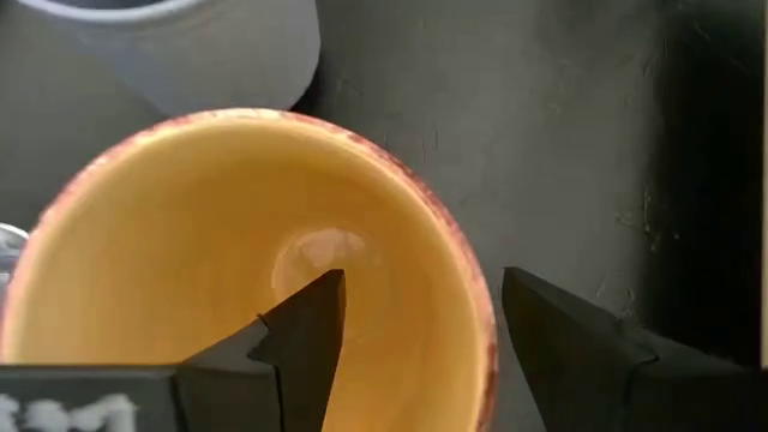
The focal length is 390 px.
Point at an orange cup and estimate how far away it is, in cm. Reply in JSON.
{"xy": [268, 228], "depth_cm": 13.3}
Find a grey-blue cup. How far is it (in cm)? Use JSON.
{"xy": [209, 54], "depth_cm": 11.9}
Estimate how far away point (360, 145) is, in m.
0.076
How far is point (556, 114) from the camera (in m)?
0.201
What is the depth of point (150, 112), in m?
0.190
